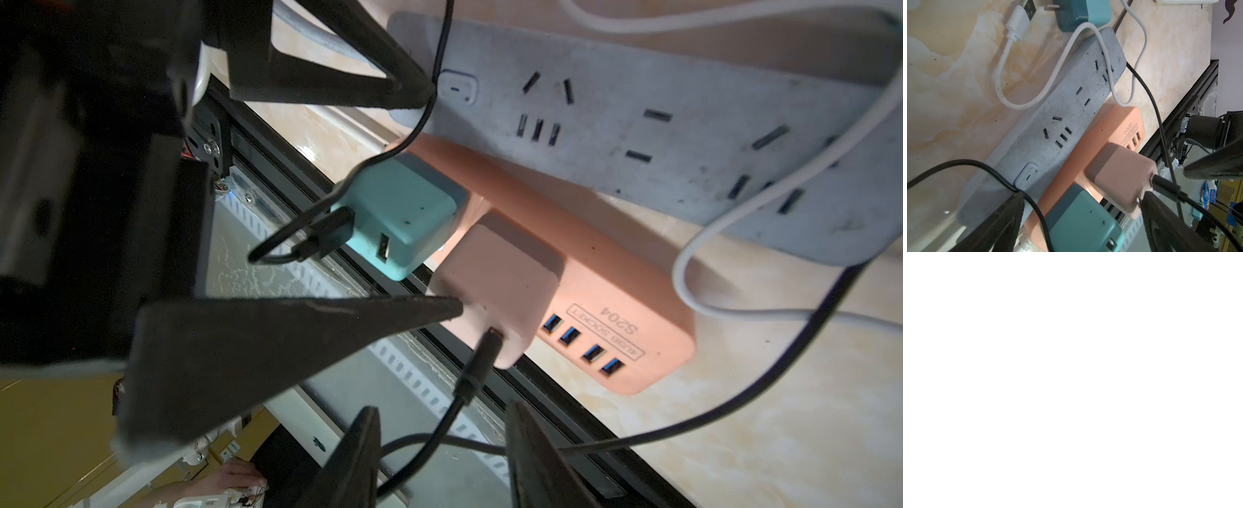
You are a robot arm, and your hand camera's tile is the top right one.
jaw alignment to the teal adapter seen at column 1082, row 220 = 0.2 centimetres right, then 0.8 centimetres down
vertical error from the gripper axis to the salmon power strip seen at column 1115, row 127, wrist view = 1.6 centimetres up
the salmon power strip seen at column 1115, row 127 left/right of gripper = Right
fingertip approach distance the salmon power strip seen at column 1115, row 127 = 7.0 centimetres
